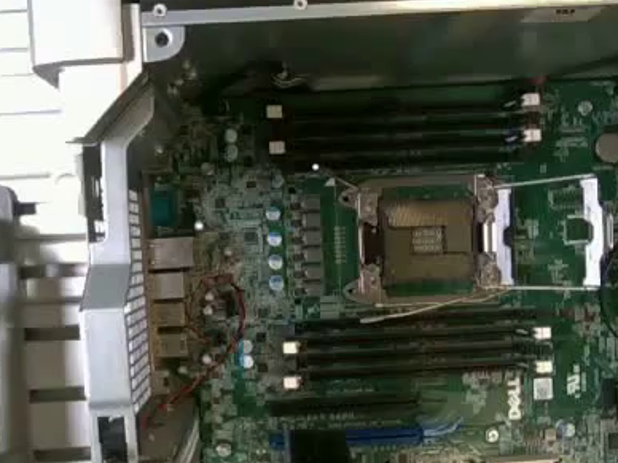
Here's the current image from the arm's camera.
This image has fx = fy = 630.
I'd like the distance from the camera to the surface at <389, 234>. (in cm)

About 37.7 centimetres from the camera.

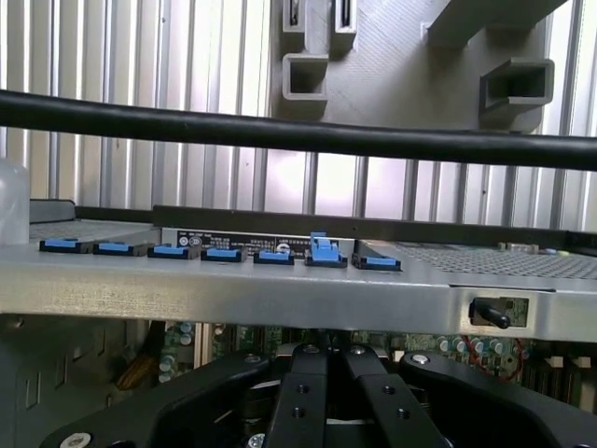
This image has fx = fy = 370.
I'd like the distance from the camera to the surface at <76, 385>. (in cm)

About 18.2 centimetres from the camera.

